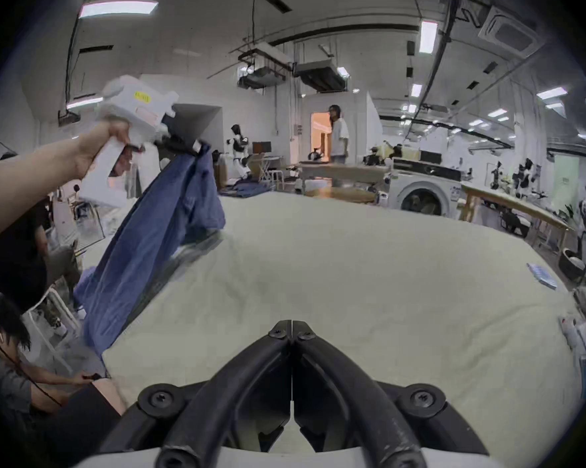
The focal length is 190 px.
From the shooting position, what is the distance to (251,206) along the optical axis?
91.5 cm

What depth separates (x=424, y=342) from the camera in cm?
21.6

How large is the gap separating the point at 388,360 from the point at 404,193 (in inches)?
55.00

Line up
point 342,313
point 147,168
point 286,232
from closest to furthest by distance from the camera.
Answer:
point 342,313
point 286,232
point 147,168

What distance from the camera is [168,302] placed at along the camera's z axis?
0.306 metres

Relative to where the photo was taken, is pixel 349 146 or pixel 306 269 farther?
pixel 349 146

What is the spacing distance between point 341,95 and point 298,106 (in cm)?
154.0

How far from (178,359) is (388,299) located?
37.1cm

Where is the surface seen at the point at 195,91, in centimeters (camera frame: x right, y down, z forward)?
(-240.7, -358.0, 339.8)

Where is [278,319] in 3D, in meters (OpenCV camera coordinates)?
(-0.024, 0.140, 0.287)

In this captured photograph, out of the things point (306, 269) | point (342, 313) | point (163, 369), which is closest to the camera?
point (163, 369)

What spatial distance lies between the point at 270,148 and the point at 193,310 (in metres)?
6.193

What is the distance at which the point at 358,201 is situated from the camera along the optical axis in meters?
1.633

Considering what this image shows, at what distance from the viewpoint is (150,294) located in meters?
0.320

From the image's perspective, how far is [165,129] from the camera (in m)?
0.251

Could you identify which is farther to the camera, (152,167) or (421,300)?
(152,167)

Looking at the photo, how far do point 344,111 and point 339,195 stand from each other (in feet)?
16.767

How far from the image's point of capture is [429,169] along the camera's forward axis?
1115 mm

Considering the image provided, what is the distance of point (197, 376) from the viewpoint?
0.596ft

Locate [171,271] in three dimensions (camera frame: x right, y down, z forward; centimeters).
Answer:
(-30.2, 9.2, 40.4)

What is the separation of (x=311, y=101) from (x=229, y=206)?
651.5 cm

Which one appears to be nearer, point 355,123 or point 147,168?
point 147,168

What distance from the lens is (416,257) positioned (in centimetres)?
45.3
